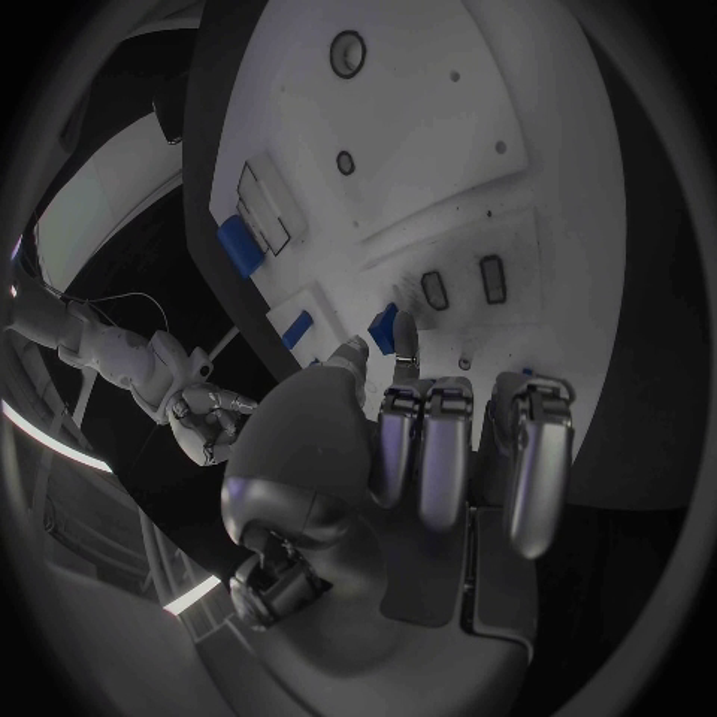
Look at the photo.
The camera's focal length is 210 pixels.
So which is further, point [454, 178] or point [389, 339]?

Point [389, 339]

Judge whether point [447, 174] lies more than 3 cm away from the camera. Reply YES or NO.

YES

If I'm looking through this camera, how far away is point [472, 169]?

6.8 cm

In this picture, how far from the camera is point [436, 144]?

6.9 cm

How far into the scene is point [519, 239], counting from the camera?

7.3 cm

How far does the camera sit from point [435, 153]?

7.2 cm

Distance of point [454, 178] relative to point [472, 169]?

0.9 cm

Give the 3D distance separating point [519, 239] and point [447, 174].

4.2 cm

